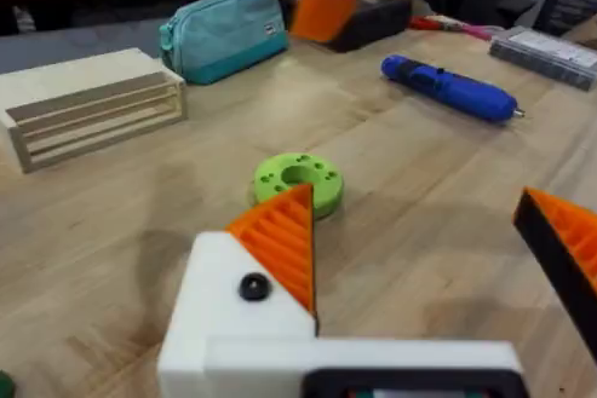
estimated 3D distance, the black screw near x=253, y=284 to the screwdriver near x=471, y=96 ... 21.6 inches
